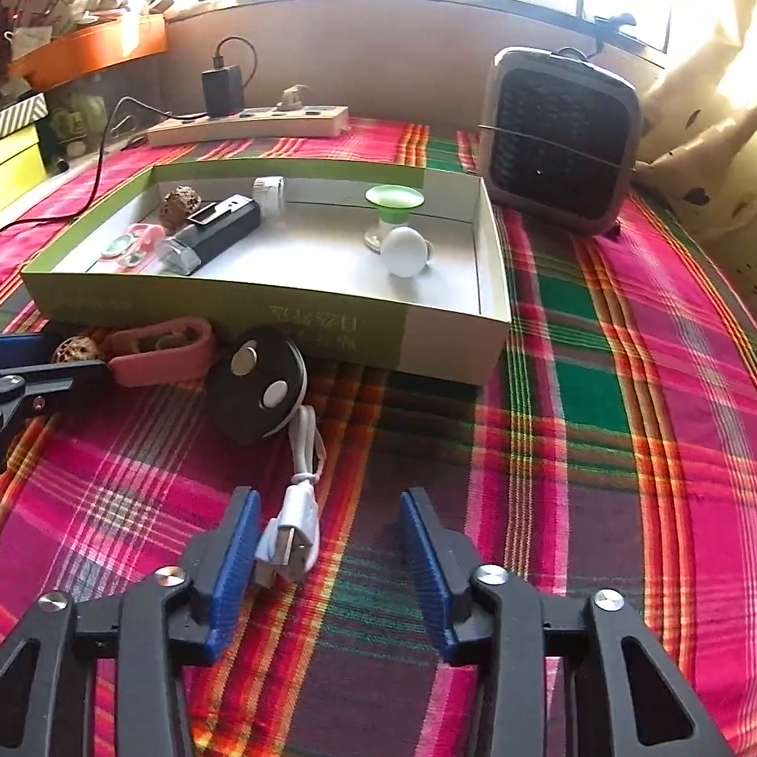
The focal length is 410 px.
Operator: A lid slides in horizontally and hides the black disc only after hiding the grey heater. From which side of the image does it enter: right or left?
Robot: right
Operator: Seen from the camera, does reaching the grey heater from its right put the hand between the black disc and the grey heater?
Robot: no
